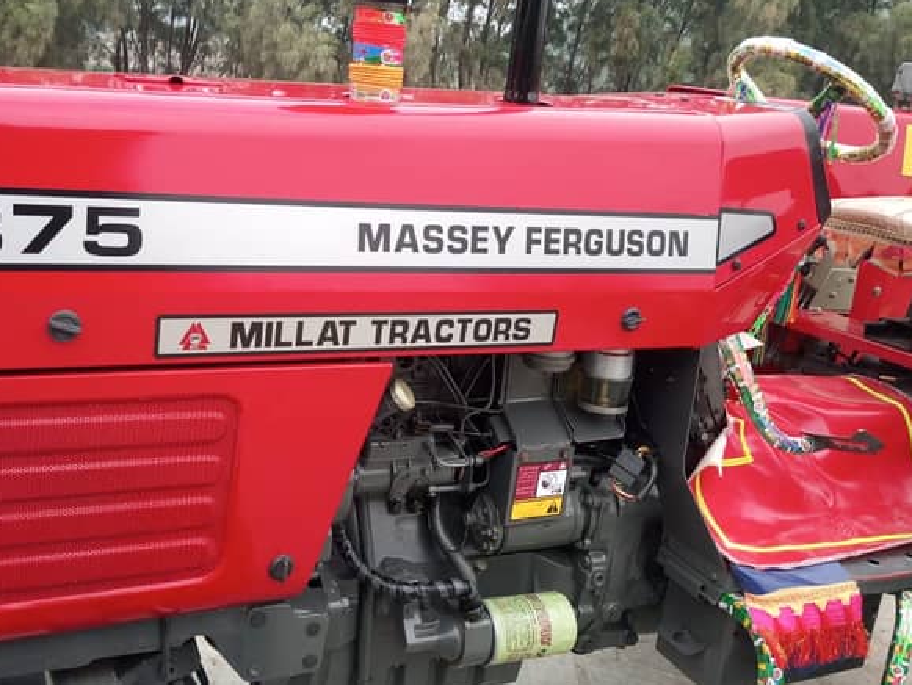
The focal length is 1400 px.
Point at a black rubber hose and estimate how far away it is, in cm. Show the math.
Pixel: (395, 583)
Opposite edges: (334, 544), (467, 598)
Apparent span = √((467 − 334)² + (598 − 544)²) = 144 px
Physical span ≈ 21.4 cm
Distance from the camera = focal length × physical span ÷ apparent span = 1400 × 21.4 ÷ 144 = 208.1 cm
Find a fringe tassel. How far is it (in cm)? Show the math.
Pixel: (812, 632)
Opposite edges: (752, 627), (868, 637)
Apparent span = √((868 − 752)² + (637 − 627)²) = 116 px
Physical span ≈ 18.2 cm
Distance from the camera = focal length × physical span ÷ apparent span = 1400 × 18.2 ÷ 116 = 219.7 cm
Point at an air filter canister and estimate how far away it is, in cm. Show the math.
Pixel: (532, 626)
Opposite edges: (495, 630), (575, 619)
Apparent span = √((575 − 495)² + (630 − 619)²) = 81 px
Physical span ≈ 12.6 cm
Distance from the camera = focal length × physical span ÷ apparent span = 1400 × 12.6 ÷ 81 = 217.8 cm
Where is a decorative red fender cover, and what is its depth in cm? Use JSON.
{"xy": [823, 482], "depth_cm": 244.6}
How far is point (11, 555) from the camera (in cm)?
181.1
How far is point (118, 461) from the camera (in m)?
1.830
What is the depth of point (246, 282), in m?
1.793
